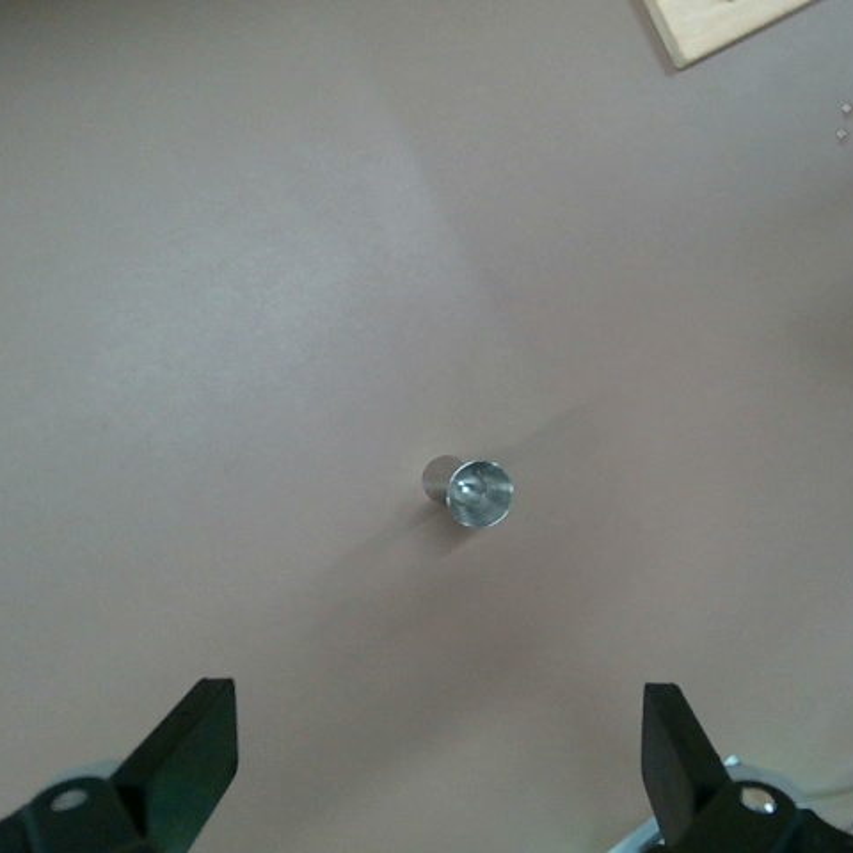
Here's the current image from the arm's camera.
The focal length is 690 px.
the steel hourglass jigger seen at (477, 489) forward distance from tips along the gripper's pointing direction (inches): 13.0
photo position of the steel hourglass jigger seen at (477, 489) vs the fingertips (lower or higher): higher
